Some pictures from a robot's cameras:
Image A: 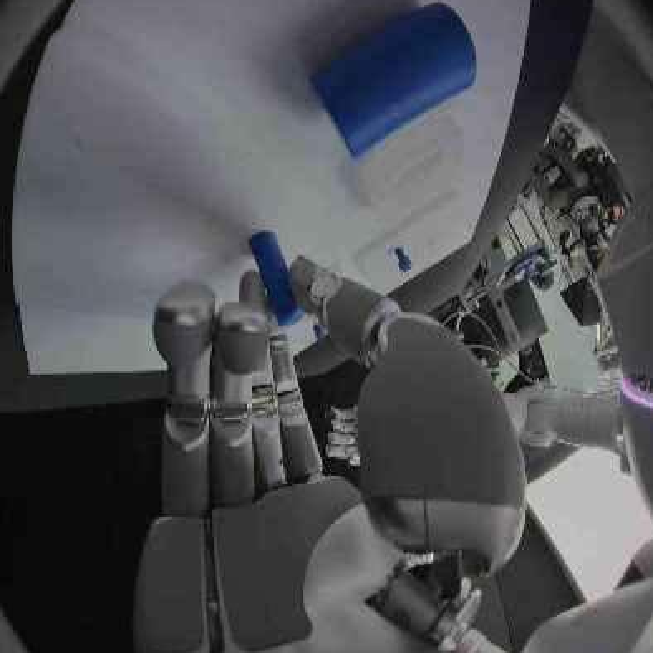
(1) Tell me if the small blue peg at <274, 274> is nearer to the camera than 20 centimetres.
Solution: Yep.
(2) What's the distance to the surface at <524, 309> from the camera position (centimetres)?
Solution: 108.3
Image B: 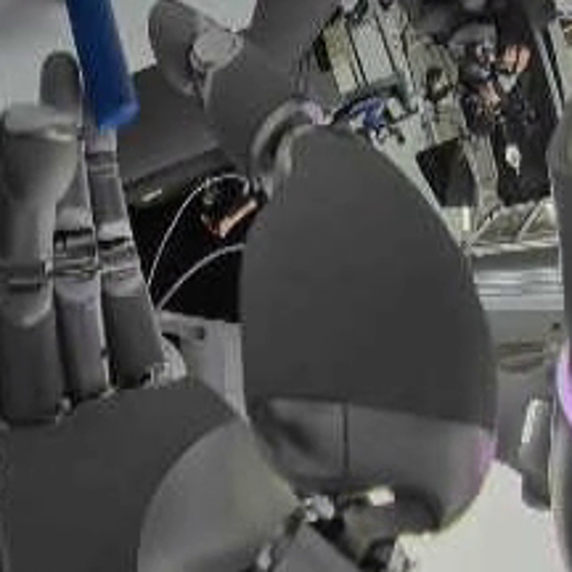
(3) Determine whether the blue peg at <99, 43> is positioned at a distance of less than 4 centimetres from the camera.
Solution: Nope.
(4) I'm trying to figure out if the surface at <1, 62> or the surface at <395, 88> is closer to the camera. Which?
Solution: surface at <1, 62>
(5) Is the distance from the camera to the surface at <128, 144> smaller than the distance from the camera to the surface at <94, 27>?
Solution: Nope.
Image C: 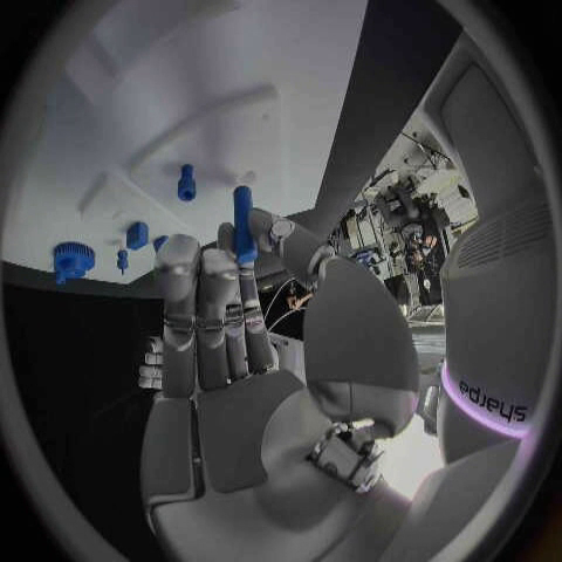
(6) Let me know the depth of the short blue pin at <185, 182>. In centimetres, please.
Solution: 8.6
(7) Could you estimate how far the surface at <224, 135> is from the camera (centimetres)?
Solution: 8.4
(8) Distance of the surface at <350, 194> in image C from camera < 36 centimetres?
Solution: Yep.
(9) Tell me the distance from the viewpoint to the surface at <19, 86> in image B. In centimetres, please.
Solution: 12.4
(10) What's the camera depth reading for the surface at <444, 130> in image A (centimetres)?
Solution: 11.4
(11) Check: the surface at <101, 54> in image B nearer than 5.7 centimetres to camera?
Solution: Nope.
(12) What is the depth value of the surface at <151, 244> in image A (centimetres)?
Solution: 9.0
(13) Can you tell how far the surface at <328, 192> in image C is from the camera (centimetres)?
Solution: 19.8
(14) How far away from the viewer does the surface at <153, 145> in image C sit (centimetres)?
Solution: 6.7
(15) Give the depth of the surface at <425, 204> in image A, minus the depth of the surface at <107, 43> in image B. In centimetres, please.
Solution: 9.4
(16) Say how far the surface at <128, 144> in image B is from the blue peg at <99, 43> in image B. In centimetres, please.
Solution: 27.5
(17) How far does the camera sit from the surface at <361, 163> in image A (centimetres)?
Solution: 11.9
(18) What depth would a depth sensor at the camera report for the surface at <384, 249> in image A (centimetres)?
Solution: 20.9
